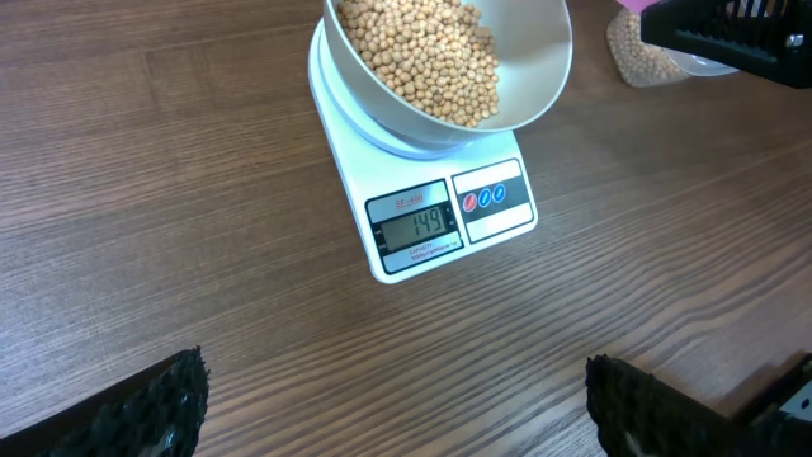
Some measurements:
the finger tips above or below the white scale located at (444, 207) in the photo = Below.
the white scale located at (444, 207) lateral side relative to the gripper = Right.
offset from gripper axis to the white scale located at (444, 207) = 2.8 cm right and 5.0 cm down.
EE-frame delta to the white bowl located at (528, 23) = 8.8 cm right, 7.6 cm up and 26.4 cm forward.
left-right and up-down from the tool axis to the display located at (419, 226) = 0.9 cm right and 5.9 cm down.
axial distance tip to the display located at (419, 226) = 20.2 cm.
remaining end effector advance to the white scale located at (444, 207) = 21.6 cm.
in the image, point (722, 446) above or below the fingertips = Below.
